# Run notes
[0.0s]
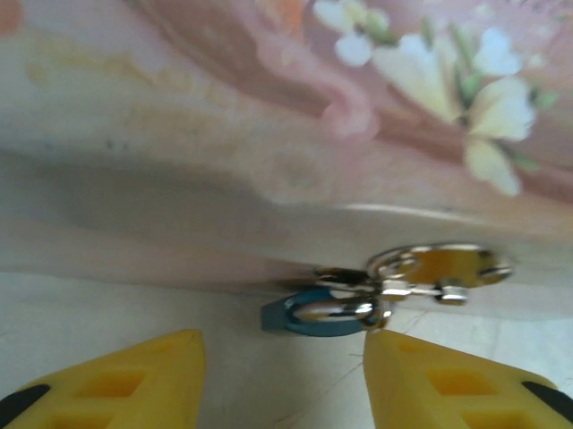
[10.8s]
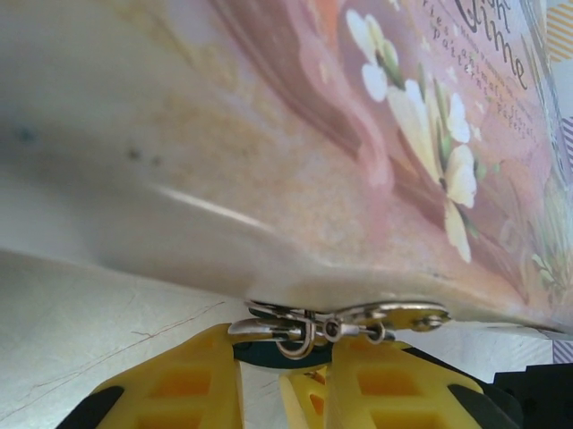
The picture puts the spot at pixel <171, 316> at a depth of 14 cm.
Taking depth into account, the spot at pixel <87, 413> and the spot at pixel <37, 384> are 8 cm apart.
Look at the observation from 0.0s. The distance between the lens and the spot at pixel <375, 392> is 8 cm.
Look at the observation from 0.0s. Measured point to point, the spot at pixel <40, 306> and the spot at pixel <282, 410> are 8 cm apart.
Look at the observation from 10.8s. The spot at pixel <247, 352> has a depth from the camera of 8 cm.
